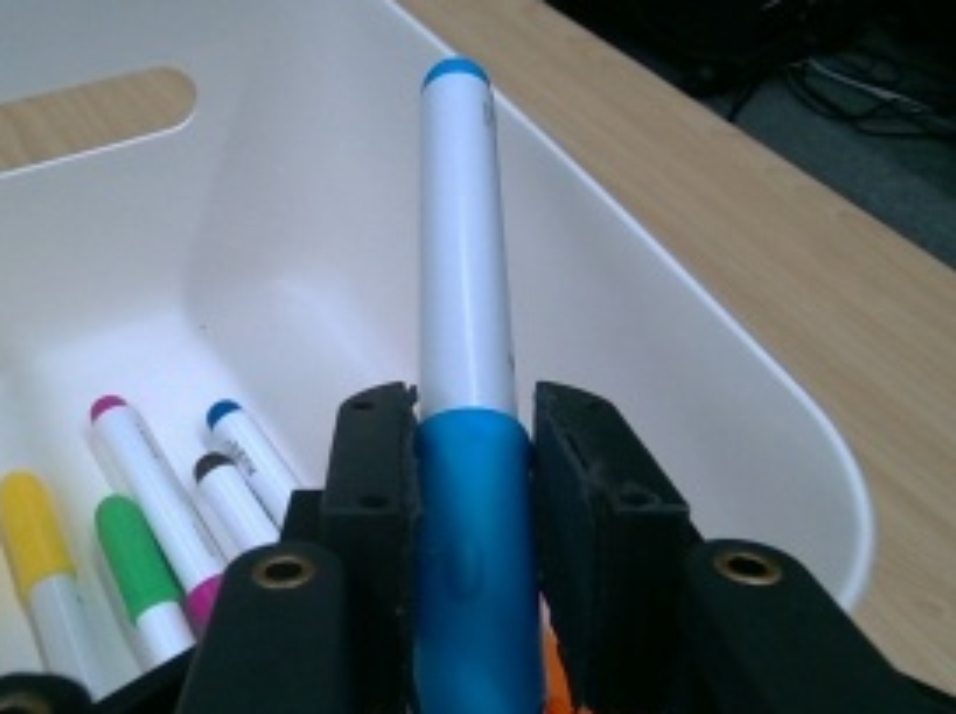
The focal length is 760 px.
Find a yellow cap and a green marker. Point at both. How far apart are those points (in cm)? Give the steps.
Yellow cap: at (29, 533), depth ≈ 25.2 cm
Green marker: at (148, 586), depth ≈ 24.2 cm
Difference across the image ≈ 4.6 cm
Depth difference = 25.2 - 24.2 = 1.0 cm
Distance = sqrt(difference across the image^2 + depth difference^2) = sqrt(4.6^2 + 1.0^2) = 4.7 cm
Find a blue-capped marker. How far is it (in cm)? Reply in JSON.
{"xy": [478, 652], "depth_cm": 8.4}
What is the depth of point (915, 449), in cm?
32.2
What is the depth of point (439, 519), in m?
0.09
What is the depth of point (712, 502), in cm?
17.7
